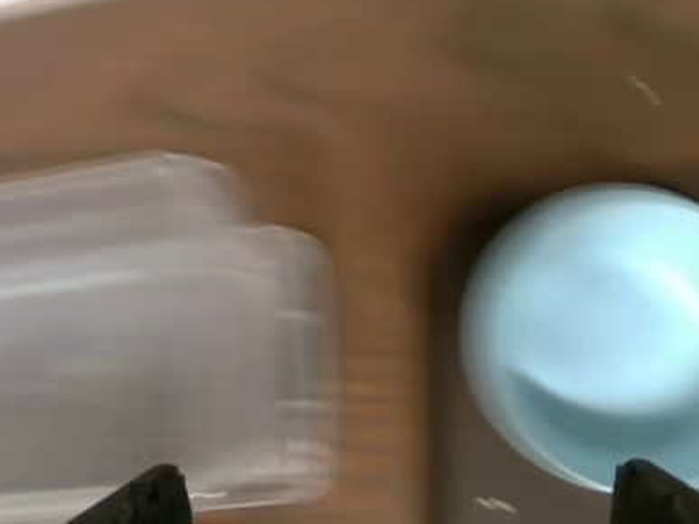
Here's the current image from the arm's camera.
> lateral delta fingertips to the light-blue bowl near (636, 336)
In cm, please.
right: 11.7
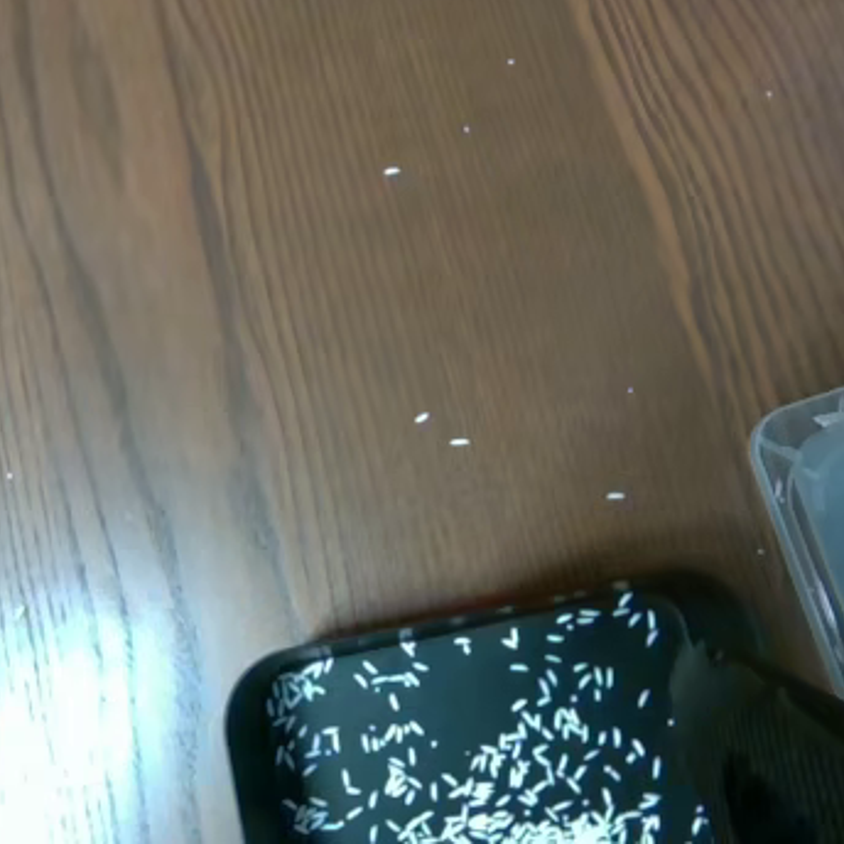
> lateral delta fingertips to the black tray near (479, 695)
In cm, please.
right: 6.1
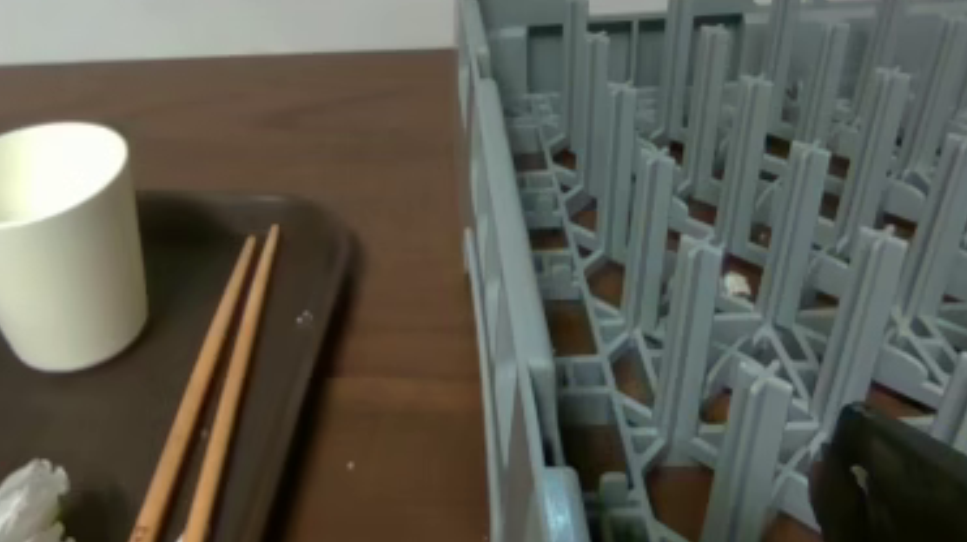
> lateral delta fingertips to the wooden chopstick near (144, 535)
In cm, please.
left: 8.0
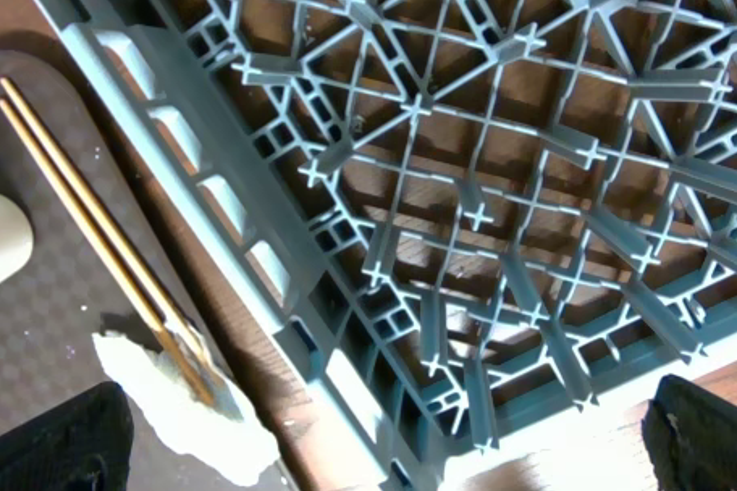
> lateral delta fingertips to the wooden chopstick near (63, 189)
In cm, please.
left: 20.5
